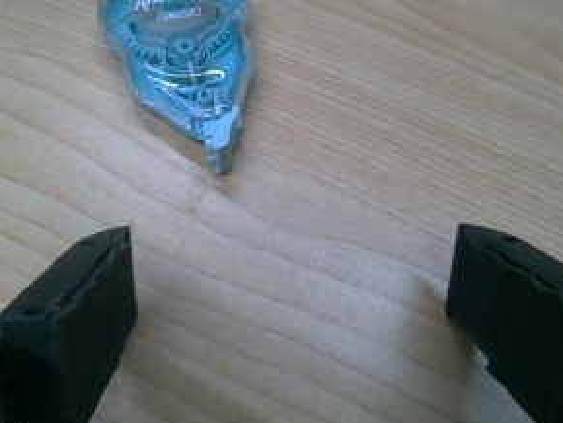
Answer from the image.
How far is point (300,145) from me, looking through this camera in millimeters? Number only.
130
What depth would a depth sensor at the camera report for point (205,8) in millimeters? Number only.
138
In this picture, how far from the camera is point (260,121) in millimeters? Number only.
134
